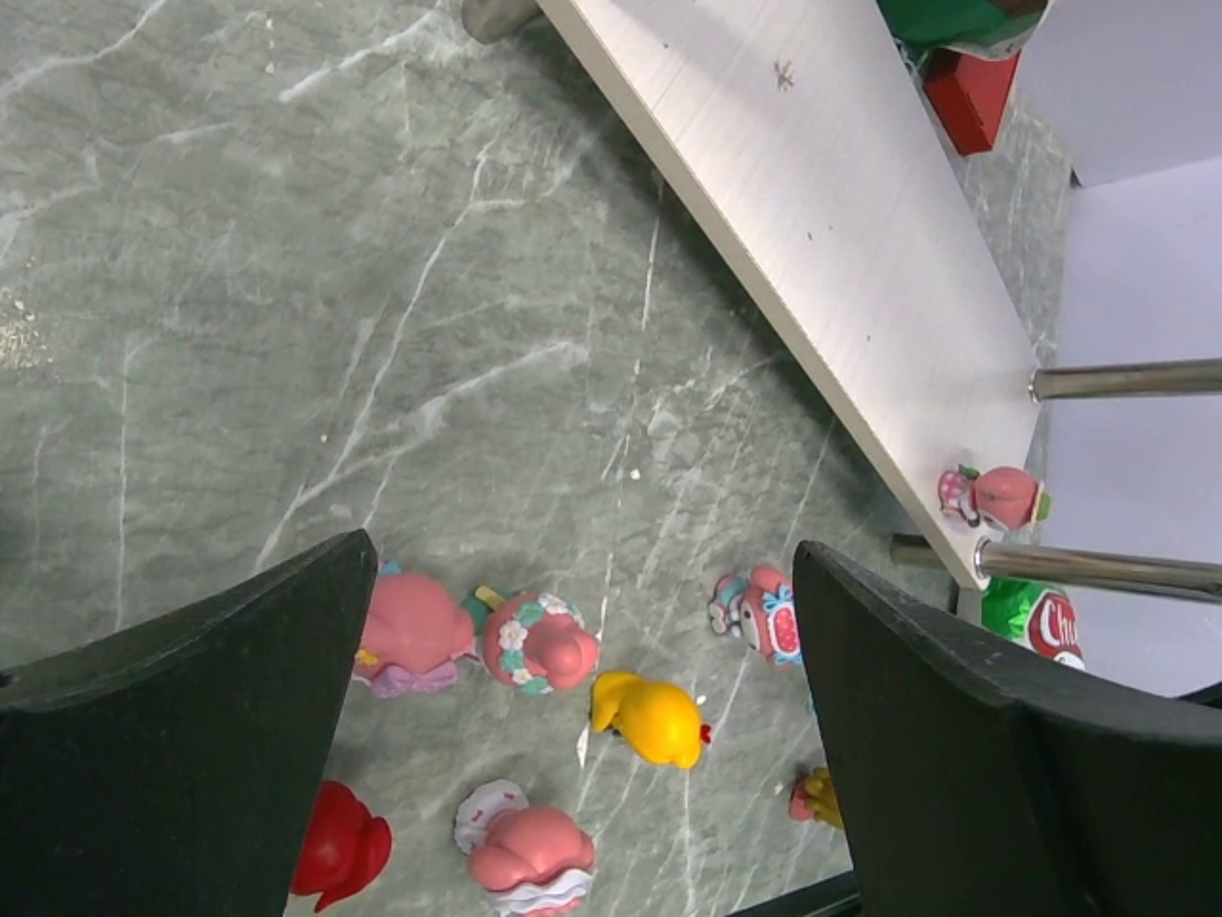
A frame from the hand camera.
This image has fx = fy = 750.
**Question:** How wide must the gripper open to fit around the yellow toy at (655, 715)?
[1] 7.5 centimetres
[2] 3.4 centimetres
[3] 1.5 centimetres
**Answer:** [2]

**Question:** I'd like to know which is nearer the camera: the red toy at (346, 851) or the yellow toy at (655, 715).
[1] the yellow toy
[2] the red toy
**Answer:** [2]

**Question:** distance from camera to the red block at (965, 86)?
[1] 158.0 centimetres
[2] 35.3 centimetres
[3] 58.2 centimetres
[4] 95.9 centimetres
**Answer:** [3]

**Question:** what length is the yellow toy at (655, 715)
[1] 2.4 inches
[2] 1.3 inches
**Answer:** [1]

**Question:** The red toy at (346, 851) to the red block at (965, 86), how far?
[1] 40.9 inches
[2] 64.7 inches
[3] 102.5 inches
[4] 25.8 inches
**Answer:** [4]

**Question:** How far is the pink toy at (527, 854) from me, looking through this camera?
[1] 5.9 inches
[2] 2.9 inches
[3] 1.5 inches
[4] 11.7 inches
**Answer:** [4]

